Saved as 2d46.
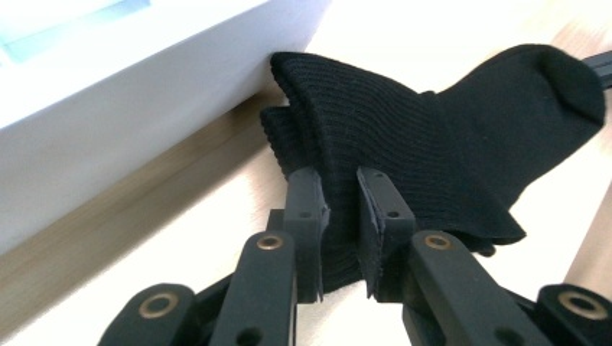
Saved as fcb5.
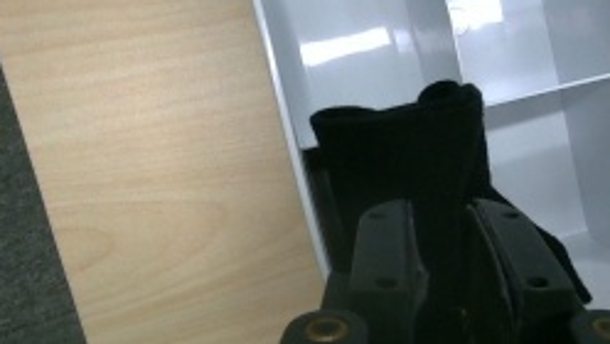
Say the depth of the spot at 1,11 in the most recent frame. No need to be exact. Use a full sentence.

Relative to the camera, the spot at 1,11 in the most recent frame sits at a depth of 24 cm.

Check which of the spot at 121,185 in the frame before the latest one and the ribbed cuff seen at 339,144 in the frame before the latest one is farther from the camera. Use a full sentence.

Of the pair the spot at 121,185 in the frame before the latest one and the ribbed cuff seen at 339,144 in the frame before the latest one, the one farther out is the spot at 121,185 in the frame before the latest one.

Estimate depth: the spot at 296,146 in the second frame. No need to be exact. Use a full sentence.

The spot at 296,146 in the second frame has a depth from the camera of 16 cm.

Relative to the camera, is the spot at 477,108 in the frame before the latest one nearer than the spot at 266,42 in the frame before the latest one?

no

